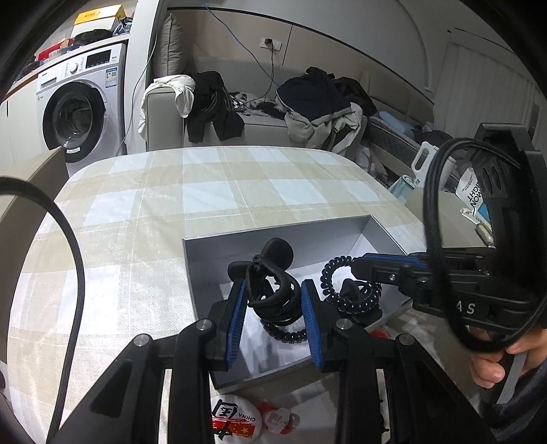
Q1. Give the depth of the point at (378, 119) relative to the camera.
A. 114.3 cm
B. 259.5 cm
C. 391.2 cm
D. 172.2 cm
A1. D. 172.2 cm

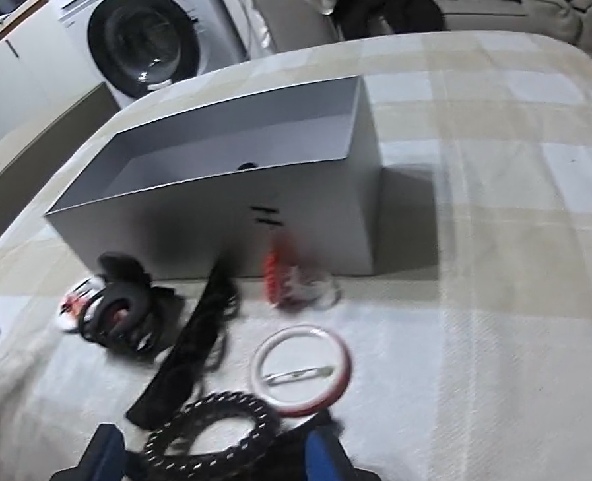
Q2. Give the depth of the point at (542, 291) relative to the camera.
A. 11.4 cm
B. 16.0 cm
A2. B. 16.0 cm

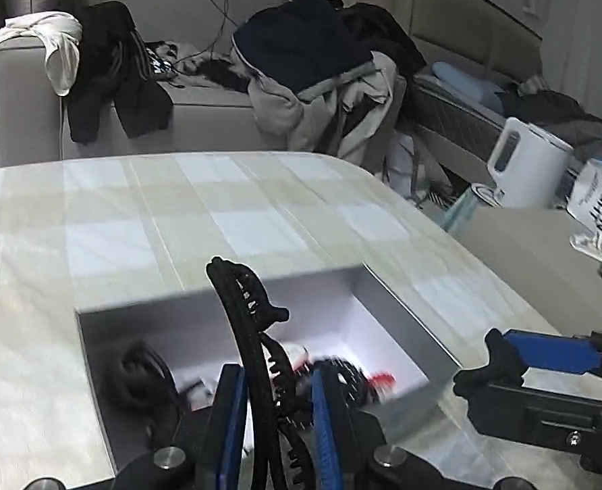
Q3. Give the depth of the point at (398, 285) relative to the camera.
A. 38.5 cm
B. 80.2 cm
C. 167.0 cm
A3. A. 38.5 cm

